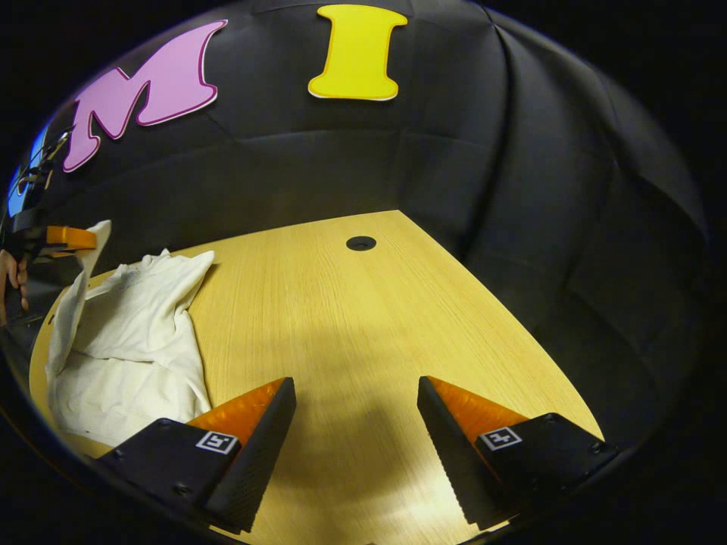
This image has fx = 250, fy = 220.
the wooden table at pixel (351, 318) depth (from camera) = 0.287 m
estimated 3D distance, the point at (532, 206) to the wooden table at pixel (351, 318) = 0.492 m
farther from viewpoint the point at (320, 160) vs the point at (477, 372) = the point at (320, 160)
the point at (351, 353) vs the point at (194, 175) farther = the point at (194, 175)
